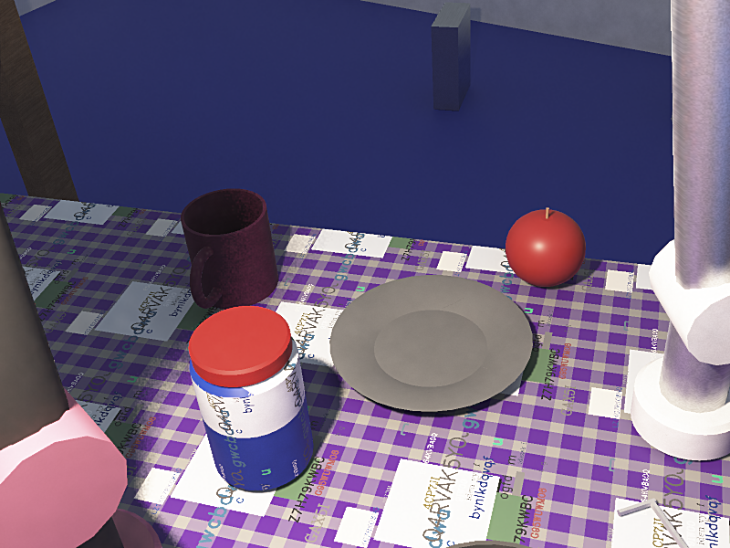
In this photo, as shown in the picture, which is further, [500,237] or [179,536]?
[500,237]

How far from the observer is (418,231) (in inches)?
87.37

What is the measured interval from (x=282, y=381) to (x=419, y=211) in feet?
5.660

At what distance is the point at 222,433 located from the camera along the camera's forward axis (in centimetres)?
61.0

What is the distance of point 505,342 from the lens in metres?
0.739

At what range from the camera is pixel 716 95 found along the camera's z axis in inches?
18.78

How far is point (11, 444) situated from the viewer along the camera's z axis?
45.1 centimetres

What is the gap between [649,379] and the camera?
0.659m

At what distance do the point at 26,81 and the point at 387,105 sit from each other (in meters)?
1.104

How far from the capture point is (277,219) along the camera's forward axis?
2309 mm

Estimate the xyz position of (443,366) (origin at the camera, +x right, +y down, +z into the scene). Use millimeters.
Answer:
(65, 77, 731)

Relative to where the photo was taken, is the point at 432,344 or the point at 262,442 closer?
the point at 262,442

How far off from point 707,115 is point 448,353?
32.2 centimetres

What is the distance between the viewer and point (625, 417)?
0.678 m

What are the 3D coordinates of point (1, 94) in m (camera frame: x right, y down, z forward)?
(-0.849, -0.419, 2.064)

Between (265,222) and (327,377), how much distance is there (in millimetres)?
156

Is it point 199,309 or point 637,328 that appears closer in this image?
point 637,328
